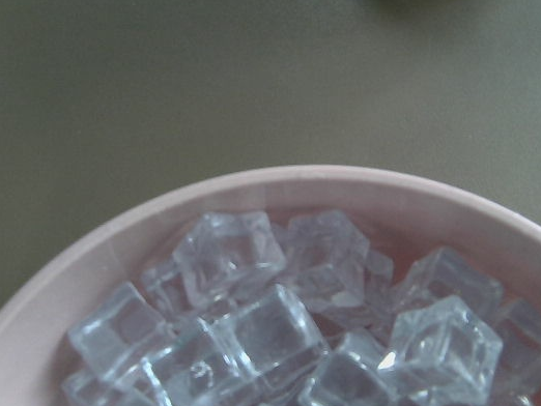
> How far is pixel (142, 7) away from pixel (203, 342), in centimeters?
~15.5 centimeters
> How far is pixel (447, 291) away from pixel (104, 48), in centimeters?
~17.7 centimeters
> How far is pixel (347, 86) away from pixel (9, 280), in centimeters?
~17.4 centimeters
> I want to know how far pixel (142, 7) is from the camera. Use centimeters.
Roughly 21.8 centimeters.
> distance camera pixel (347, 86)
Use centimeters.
21.6 centimeters, roughly.
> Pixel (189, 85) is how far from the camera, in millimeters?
It's 216 millimeters away.
